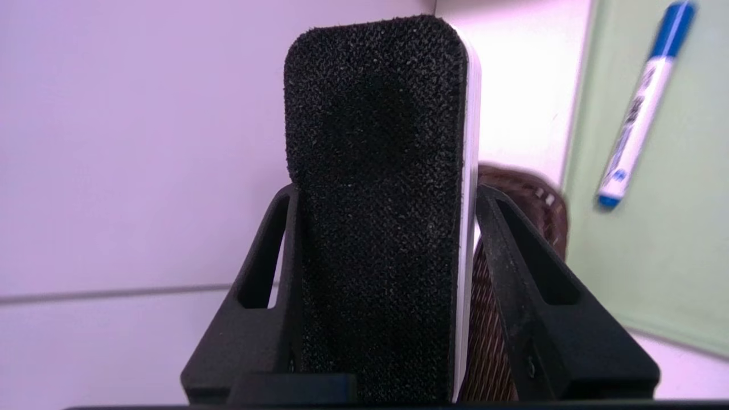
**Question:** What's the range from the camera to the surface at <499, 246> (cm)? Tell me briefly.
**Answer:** The surface at <499, 246> has a depth from the camera of 10.7 cm.

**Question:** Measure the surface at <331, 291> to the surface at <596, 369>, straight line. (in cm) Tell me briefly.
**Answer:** The distance from the surface at <331, 291> to the surface at <596, 369> is 8.0 cm.

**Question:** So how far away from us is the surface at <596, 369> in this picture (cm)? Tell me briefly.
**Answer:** Along the camera's viewing axis, the surface at <596, 369> is 6.9 cm out.

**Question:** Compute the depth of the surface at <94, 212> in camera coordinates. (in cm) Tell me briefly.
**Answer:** Relative to the camera, the surface at <94, 212> sits at a depth of 22.0 cm.

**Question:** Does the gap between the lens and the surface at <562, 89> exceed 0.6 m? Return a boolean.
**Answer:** False

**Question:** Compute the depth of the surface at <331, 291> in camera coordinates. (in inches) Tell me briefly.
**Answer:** From the viewpoint of this photo, the surface at <331, 291> is 5.0 in away.

